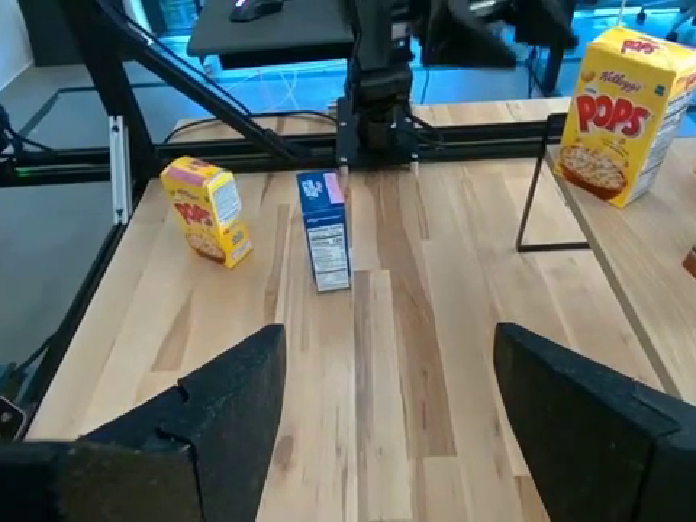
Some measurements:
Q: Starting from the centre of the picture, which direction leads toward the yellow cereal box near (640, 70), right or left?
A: right
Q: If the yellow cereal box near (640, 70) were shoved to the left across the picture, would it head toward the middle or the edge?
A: the middle
